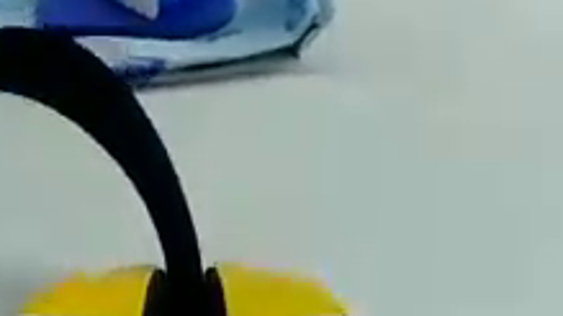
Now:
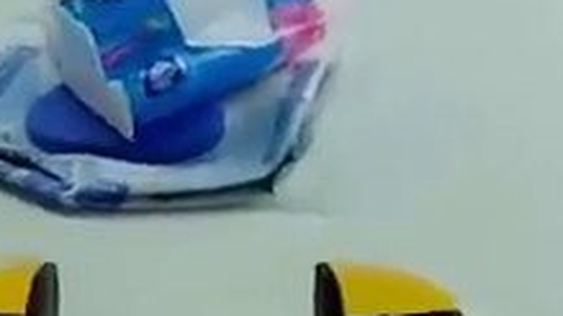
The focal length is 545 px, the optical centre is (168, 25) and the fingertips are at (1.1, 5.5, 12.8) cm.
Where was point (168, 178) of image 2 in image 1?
[199, 51]
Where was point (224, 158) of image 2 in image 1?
[245, 30]
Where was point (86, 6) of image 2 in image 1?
out of view
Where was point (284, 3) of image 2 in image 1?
out of view
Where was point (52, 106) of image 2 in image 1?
out of view
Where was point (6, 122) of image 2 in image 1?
[14, 11]
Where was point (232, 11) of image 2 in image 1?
out of view
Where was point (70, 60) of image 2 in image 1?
out of view
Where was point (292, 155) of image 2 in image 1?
[316, 23]
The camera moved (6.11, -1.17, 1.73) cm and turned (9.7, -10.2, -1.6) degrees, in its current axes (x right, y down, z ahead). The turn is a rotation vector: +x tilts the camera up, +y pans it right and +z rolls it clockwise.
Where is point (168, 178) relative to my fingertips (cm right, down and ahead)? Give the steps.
In image 1: (199, 51)
Lens distortion: small
Corrected for the turn = (199, 51) rotated by (-9.7, 10.2, 1.6) degrees = (298, 150)
Disparity in x = 298 − 168 = 130 px
Pixels from centre = 298 − 168 = 130 px
Depth = (focal length × move right − pixels from centre × move ahead) / disparity = (545 × 6.11 − 130 × 1.73) / 130 = (3329.95 − 224.9) / 130 = 3105.05 / 130 = 23.9 cm
Right of the camera ≈ 0.0 cm
Down from the camera ≈ 6.9 cm
Offset = (right, down, depth) − fingertips = (0.0, 6.9, 23.9) − (1.1, 5.5, 12.8) = (-1.1, 1.4, 11.1) cm
Would the fingertips close on that exact spot? no
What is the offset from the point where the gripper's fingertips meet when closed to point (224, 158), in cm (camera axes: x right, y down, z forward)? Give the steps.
In image 1: (245, 30)
Lens distortion: small
Corrected for the turn = (245, 30) rotated by (-9.7, 10.2, 1.6) degrees = (349, 130)
Disparity in x = 349 − 224 = 125 px
Pixels from centre = 349 − 168 = 181 px
Depth = (focal length × move right − pixels from centre × move ahead) / disparity = (545 × 6.11 − 181 × 1.73) / 125 = (3329.95 − 313.13) / 125 = 3016.82 / 125 = 24.1 cm
Right of the camera = (x − centre x) × depth / focal length = (224 − 168) × 24.1 / 545 = 2.5 cm
Down from the camera = (y − centre y) × depth / focal length = (158 − 25) × 24.1 / 545 = 5.9 cm
Offset = (right, down, depth) − fingertips = (2.5, 5.9, 24.1) − (1.1, 5.5, 12.8) = (1.4, 0.4, 11.3) cm
Would the fingertips close on that exact spot? no
